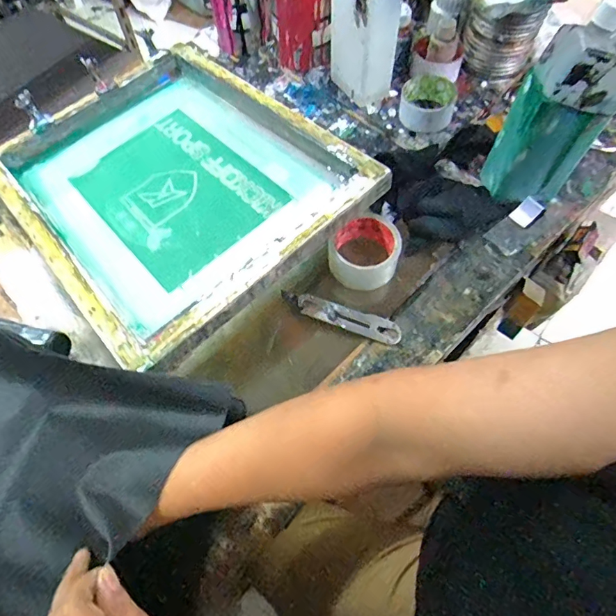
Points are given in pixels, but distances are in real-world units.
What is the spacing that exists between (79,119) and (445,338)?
2.204 ft

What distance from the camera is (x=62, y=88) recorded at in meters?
1.42

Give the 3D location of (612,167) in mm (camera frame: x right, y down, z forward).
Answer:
(458, -214, 677)

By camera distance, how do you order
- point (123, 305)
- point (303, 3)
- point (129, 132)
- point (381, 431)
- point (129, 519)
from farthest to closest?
point (129, 132) > point (303, 3) > point (123, 305) > point (129, 519) > point (381, 431)

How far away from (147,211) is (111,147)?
0.625 feet

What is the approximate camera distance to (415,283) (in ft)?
1.97

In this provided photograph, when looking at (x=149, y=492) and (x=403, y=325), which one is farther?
(x=403, y=325)

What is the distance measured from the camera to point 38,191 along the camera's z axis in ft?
2.21

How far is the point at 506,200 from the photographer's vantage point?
636 mm

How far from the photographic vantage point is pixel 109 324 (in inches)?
19.71

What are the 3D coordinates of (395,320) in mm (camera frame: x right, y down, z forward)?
(109, 14, 574)

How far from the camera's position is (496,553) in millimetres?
426

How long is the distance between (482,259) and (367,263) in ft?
0.50

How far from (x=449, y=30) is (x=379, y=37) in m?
0.12

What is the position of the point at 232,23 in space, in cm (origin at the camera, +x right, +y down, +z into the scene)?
(-13.7, -51.4, 75.1)

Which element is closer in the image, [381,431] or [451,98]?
[381,431]

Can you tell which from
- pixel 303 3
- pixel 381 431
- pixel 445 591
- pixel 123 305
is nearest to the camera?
pixel 381 431

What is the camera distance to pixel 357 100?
71.6 cm

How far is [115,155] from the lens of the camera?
27.87 inches

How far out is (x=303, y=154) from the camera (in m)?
0.65

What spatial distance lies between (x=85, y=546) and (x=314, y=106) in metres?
0.68

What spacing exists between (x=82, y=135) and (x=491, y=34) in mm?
683

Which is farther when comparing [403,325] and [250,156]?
[250,156]
